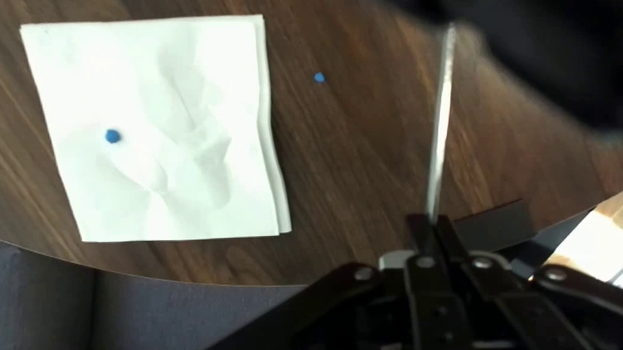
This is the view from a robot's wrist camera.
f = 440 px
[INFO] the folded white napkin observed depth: 24 centimetres
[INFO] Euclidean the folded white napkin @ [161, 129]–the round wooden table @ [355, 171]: 11 centimetres
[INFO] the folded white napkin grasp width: 12 centimetres
